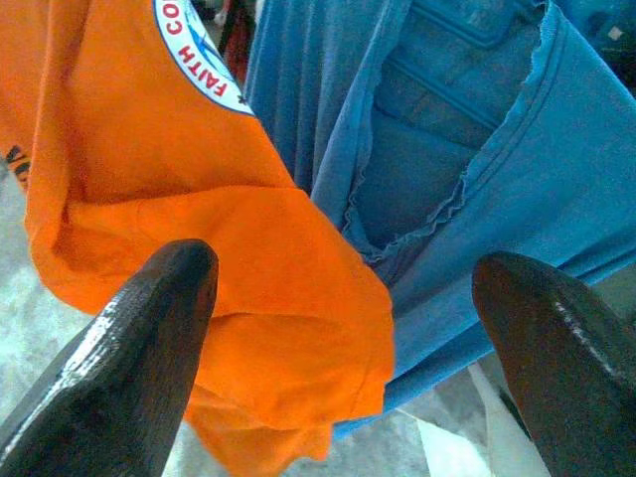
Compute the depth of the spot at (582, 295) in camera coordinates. 2.9 inches
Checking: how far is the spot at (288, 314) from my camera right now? 6.1 inches
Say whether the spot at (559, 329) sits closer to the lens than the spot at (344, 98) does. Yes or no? yes
